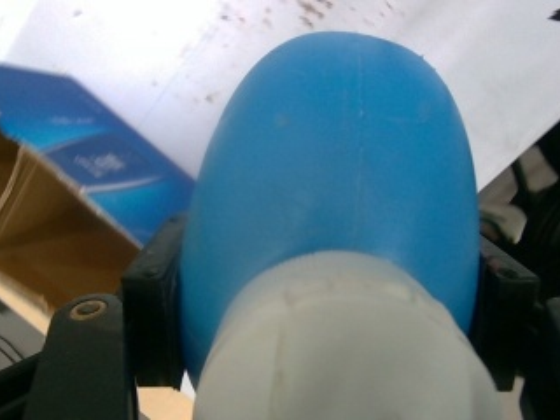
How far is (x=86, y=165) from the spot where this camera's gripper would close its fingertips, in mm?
220

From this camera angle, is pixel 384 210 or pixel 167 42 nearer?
pixel 384 210

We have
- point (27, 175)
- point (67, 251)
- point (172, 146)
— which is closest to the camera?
point (27, 175)

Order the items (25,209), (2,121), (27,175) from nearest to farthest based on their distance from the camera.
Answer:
(2,121) → (27,175) → (25,209)

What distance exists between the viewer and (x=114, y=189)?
27.6 centimetres

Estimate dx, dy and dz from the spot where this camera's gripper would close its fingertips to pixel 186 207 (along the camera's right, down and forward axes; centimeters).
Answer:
(-9.1, -1.0, 22.6)

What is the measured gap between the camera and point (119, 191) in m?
0.280

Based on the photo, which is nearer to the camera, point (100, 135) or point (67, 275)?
point (67, 275)

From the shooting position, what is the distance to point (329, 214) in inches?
2.64

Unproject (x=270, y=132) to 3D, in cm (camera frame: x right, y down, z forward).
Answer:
(-0.2, -1.5, 7.4)

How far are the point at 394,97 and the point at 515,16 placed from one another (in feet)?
1.136

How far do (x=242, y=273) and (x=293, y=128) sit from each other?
29mm

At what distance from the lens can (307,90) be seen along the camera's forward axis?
0.079 metres

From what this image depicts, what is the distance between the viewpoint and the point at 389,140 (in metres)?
0.073

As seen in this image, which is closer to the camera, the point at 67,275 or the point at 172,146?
the point at 67,275

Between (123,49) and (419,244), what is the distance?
39.2cm

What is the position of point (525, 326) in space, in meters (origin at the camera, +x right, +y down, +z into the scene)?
(0.048, 0.023, 0.074)

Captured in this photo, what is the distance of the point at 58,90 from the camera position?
33.9cm

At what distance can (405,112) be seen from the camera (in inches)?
3.03

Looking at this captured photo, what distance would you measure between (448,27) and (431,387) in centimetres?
37.2

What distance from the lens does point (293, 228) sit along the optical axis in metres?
0.067

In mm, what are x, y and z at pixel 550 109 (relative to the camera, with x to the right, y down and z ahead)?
(247, -92, 352)

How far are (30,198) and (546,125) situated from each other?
1.472 feet

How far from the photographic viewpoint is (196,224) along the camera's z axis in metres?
0.076

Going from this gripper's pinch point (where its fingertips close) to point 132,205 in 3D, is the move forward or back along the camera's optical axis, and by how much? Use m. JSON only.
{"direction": "forward", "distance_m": 0.163}

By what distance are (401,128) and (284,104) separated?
0.077 feet

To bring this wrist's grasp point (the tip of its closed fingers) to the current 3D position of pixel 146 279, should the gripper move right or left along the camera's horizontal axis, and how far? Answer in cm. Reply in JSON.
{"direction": "left", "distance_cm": 3.2}
